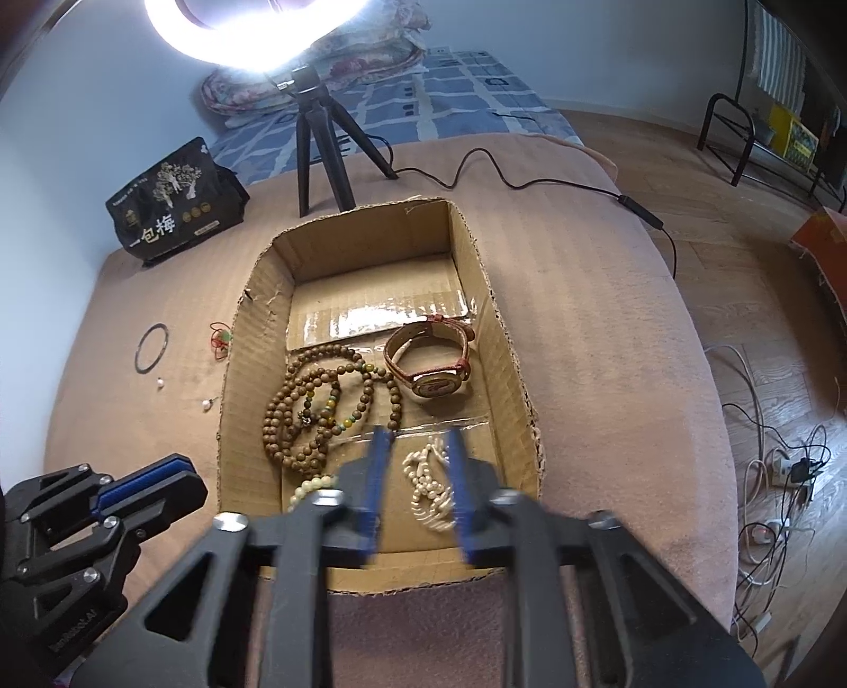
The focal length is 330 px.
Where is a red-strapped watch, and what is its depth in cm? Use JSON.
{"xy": [442, 380], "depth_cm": 21.0}
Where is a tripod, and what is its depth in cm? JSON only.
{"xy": [318, 108], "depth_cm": 24.0}
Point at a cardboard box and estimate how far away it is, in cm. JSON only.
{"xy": [354, 275], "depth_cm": 29.3}
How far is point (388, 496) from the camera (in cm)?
19.4
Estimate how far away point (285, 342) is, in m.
0.265
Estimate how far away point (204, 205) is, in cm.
36.1
